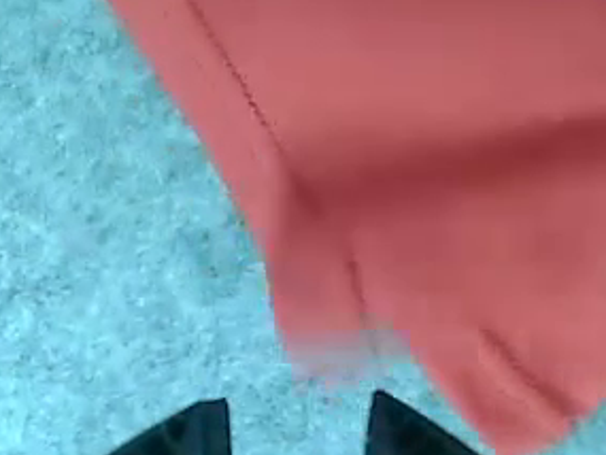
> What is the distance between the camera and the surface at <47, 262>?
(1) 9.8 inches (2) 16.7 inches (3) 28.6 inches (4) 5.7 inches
1
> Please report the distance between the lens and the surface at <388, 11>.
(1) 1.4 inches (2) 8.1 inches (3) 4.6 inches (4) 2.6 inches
2
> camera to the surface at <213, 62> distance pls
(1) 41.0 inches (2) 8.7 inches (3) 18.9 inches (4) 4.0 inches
2
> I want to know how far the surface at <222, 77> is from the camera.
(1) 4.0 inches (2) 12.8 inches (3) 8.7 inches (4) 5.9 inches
3
